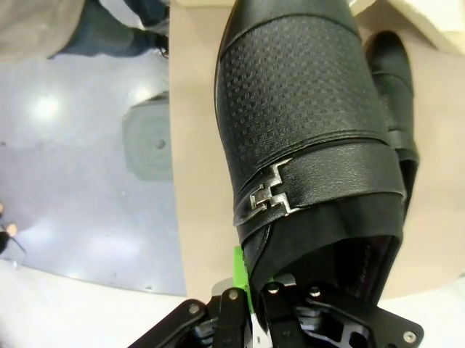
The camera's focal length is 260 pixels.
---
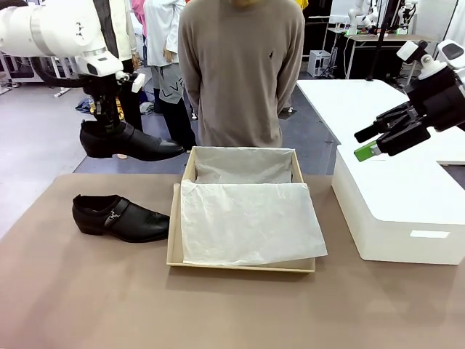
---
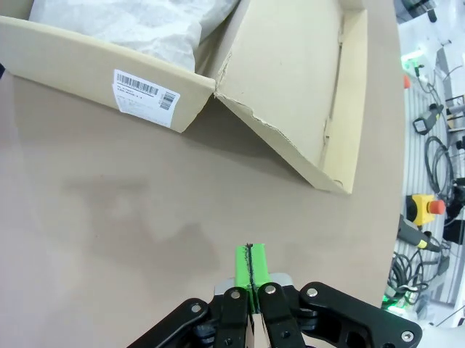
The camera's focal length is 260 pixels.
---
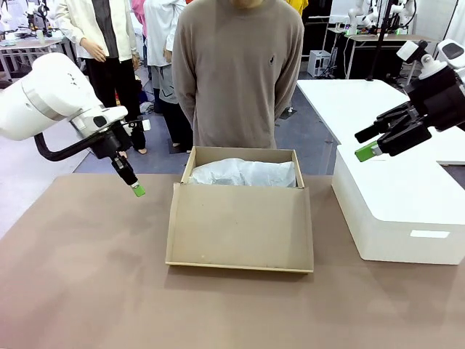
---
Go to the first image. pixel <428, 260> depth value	40.3 cm
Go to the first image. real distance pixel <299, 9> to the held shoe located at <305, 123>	6.1 cm
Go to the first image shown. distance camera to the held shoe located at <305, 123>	10.0 cm
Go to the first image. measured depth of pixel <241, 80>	11.2 cm
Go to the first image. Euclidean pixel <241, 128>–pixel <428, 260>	49.7 cm
